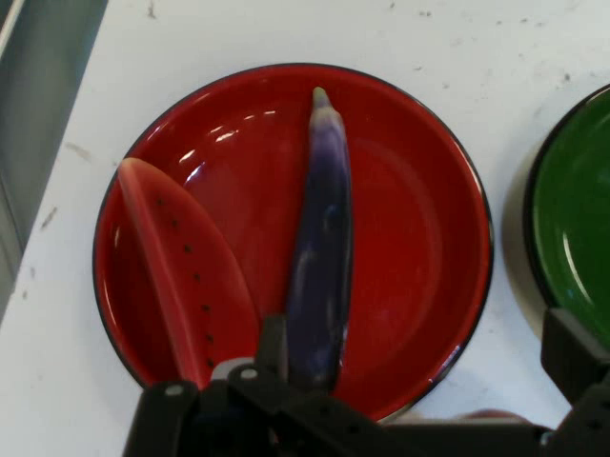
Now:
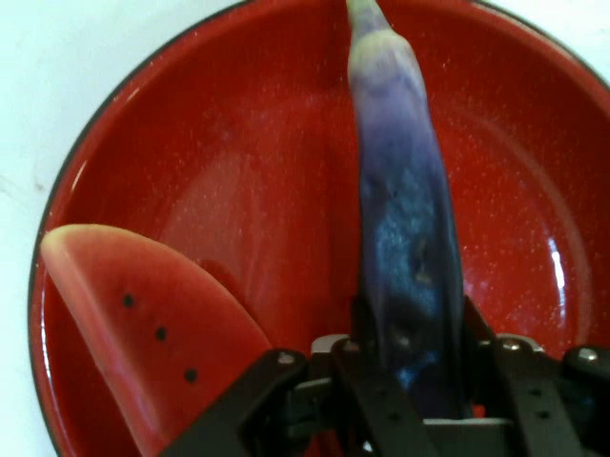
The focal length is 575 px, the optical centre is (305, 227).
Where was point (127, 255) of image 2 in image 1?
[163, 183]
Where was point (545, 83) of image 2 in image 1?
[421, 131]
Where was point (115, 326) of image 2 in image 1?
[151, 210]
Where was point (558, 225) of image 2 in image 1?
[426, 219]
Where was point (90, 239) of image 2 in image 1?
[146, 168]
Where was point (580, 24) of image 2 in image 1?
[456, 106]
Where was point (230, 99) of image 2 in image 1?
[239, 124]
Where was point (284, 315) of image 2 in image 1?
[250, 255]
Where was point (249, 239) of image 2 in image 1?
[237, 207]
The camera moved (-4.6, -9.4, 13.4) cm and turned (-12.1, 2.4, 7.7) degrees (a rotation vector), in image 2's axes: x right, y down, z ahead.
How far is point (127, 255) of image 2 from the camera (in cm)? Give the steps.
Match in image 1: (163, 183)
Lens distortion: small
Without the rotation = (163, 183) rotated by (12.1, -2.4, -7.7) degrees = (118, 79)
Parallax in y = 79 - 255 = -176 px
Pixels from centre = 79 - 227 = -148 px
Depth = (focal length * move down - pixels from centre * move ahead) / parallax = (575 * (-9.4) - (-148) * 13.4) / (-176) = (-5405 - (-1983.2)) / (-176) = -3421.8 / (-176) = 19.4 cm
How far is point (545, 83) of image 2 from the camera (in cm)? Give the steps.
Match in image 1: (421, 131)
Lens distortion: small
Without the rotation = (421, 131) rotated by (12.1, -2.4, -7.7) degrees = (380, -13)
Parallax in x = 380 - 545 = -165 px
Pixels from centre = 380 - 305 = 75 px
Depth = (focal length * move right - pixels from centre * move ahead) / parallax = (575 * (-4.6) - 75 * 13.4) / (-165) = (-2645 - 1005) / (-165) = -3650 / (-165) = 22.1 cm
